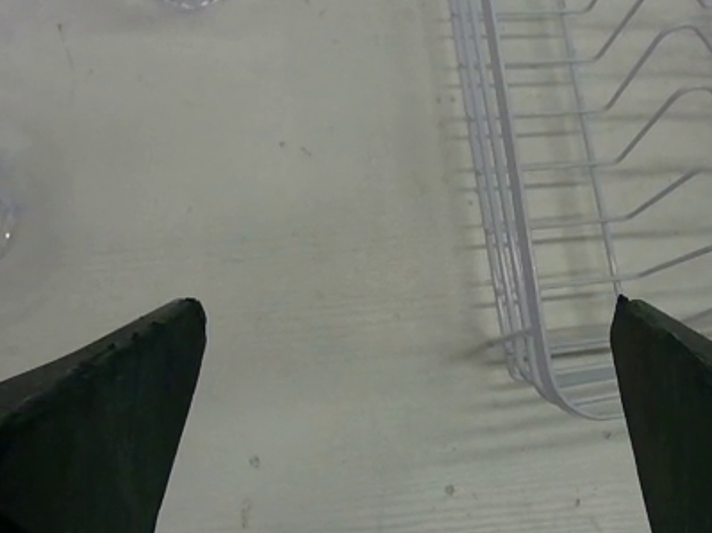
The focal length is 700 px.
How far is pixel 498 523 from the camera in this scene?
333 mm

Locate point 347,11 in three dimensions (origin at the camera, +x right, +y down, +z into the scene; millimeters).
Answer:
(-5, -139, 375)

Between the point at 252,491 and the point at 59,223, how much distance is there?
153 millimetres

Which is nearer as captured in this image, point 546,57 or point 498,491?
point 498,491

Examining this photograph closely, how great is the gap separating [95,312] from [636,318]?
0.884 feet

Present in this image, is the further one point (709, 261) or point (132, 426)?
point (709, 261)

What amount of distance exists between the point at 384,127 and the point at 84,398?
280 mm

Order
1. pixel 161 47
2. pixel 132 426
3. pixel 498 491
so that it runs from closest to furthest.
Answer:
1. pixel 132 426
2. pixel 498 491
3. pixel 161 47

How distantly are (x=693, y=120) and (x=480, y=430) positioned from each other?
217 mm

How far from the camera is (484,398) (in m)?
0.343

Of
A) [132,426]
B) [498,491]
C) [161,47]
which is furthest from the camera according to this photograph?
[161,47]

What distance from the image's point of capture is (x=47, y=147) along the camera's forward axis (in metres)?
0.347

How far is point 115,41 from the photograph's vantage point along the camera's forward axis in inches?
14.18

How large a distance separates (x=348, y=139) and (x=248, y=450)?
15.9 centimetres

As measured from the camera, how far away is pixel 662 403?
113 millimetres

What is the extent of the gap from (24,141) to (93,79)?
4.4cm

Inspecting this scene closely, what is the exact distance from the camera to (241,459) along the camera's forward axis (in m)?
0.329

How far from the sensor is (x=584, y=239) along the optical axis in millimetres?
362

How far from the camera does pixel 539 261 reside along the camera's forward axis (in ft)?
1.174

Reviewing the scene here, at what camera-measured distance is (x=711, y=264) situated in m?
0.366

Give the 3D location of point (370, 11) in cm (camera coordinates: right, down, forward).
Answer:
(0.8, -14.0, 37.6)

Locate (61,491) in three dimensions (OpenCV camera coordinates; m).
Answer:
(-0.039, 0.030, 0.100)

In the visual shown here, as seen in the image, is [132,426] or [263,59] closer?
[132,426]
